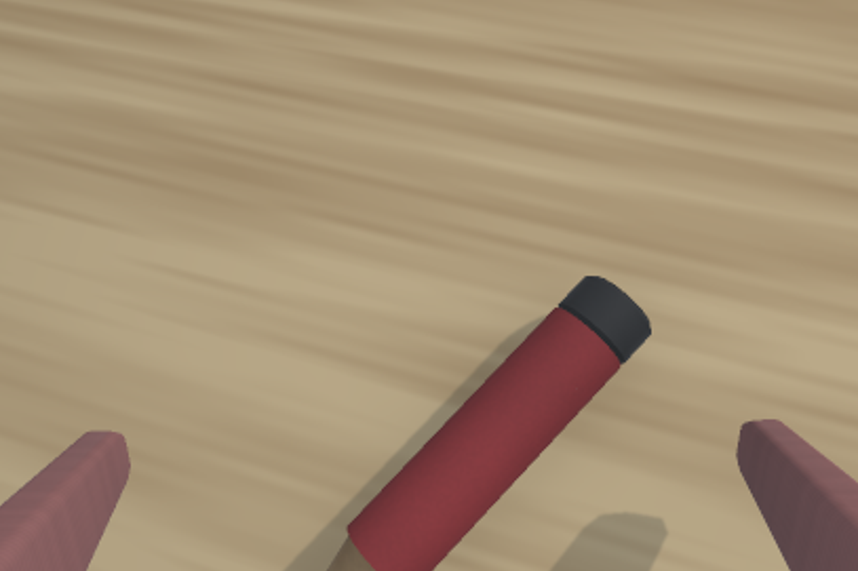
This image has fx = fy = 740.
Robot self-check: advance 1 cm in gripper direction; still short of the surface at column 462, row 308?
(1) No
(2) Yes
2
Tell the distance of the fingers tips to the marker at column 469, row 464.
0.7 cm
